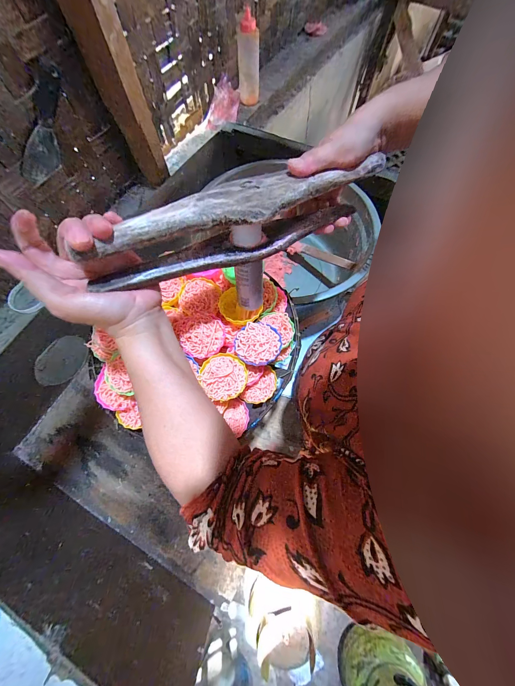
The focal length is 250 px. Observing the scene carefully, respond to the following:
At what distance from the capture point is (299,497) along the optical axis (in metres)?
0.19

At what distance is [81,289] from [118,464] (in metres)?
0.47

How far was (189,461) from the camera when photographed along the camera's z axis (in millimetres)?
220

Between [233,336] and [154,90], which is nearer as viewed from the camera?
[233,336]

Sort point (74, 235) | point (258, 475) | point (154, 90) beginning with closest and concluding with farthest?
point (74, 235) → point (258, 475) → point (154, 90)

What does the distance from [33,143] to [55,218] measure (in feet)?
0.46

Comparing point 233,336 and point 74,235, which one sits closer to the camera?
point 74,235

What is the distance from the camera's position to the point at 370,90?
1.36m

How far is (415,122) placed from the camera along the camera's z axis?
26.1 cm

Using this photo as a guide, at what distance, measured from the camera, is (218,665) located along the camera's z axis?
89.5 cm

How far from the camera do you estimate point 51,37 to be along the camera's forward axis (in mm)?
419

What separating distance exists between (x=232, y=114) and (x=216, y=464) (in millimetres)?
1030

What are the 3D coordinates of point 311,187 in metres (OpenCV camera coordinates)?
(0.052, -0.149, 0.242)

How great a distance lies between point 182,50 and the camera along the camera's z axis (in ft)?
2.12

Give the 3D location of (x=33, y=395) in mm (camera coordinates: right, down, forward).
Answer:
(-490, 115, 554)

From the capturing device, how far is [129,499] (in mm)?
522

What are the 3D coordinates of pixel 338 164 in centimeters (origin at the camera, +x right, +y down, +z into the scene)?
(8.0, -17.5, 24.8)

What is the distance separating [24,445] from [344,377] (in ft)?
2.26

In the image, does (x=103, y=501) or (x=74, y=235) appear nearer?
(x=74, y=235)

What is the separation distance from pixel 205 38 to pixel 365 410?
3.332 feet

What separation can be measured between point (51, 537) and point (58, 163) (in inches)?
27.76

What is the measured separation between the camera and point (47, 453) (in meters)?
0.54

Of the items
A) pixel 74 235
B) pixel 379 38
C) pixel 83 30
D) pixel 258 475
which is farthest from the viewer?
pixel 379 38
